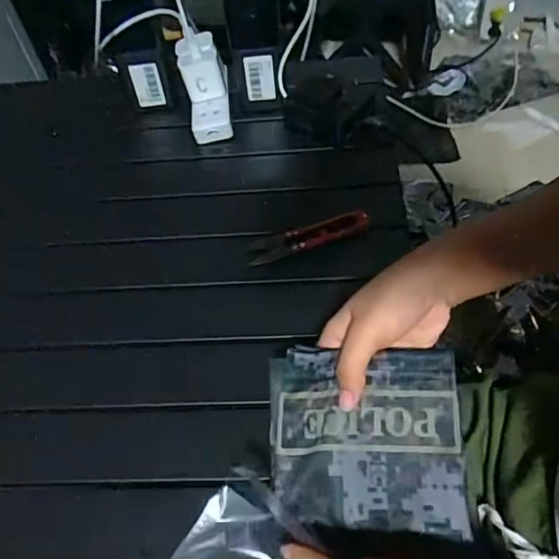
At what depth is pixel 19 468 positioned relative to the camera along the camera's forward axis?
376mm

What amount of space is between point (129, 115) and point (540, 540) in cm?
57.9

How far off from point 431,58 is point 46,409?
1.31m

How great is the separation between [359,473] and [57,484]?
0.22 metres

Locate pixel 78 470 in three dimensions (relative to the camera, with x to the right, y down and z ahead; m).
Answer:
(-0.149, 0.142, 0.372)

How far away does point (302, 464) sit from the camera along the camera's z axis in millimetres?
316

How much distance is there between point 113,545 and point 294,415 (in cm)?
15.8

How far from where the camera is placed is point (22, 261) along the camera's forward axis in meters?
0.50

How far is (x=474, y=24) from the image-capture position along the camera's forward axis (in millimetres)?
1403

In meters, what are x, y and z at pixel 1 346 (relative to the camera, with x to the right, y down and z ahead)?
(-0.240, 0.059, 0.443)

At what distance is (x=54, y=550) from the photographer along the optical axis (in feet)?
1.11

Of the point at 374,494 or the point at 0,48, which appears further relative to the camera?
the point at 0,48

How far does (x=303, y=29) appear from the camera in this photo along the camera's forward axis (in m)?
0.54

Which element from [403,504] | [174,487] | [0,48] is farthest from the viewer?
[0,48]

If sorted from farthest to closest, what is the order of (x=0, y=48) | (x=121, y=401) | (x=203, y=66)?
(x=0, y=48) > (x=203, y=66) > (x=121, y=401)

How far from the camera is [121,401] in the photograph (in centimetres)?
40.4

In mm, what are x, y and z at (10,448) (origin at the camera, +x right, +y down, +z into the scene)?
(-207, 131, 388)

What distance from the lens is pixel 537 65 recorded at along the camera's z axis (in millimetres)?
1301

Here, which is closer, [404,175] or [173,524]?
[173,524]

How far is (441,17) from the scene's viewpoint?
1374 mm

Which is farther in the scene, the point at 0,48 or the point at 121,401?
the point at 0,48

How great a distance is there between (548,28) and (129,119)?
1.30 meters

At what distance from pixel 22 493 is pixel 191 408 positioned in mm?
134
